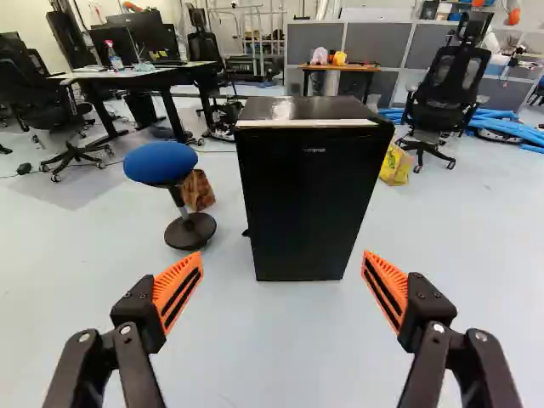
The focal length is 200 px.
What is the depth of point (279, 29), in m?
5.37
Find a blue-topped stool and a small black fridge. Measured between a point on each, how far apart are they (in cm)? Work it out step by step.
Blue-topped stool: pixel (161, 162), depth ≈ 86.9 cm
Small black fridge: pixel (311, 200), depth ≈ 72.5 cm
Gap in the image plane ≈ 64.5 cm
Depth gap = 86.9 − 72.5 = 14.4 cm
Distance = √(gap in the image plane² + depth gap²) = √(64.5² + 14.4²) = 66.1 cm
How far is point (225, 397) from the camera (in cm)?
70.8
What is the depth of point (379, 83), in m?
2.93
